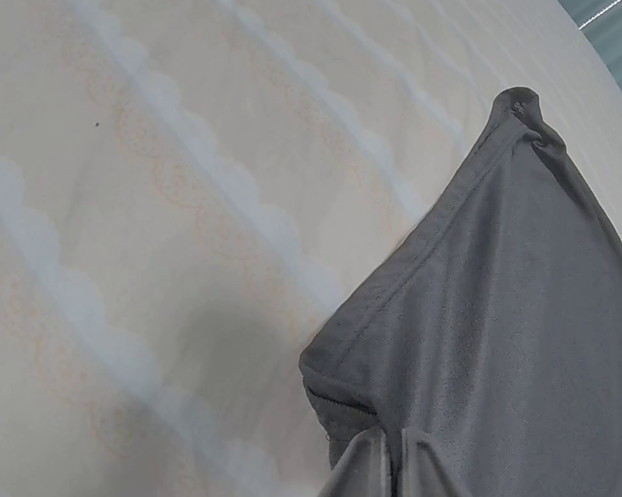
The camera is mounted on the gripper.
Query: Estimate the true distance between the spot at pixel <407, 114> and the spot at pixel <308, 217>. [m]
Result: 0.110
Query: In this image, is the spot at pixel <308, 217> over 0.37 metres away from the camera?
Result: nope
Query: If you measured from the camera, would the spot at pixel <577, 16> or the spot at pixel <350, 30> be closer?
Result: spot at pixel <350, 30>
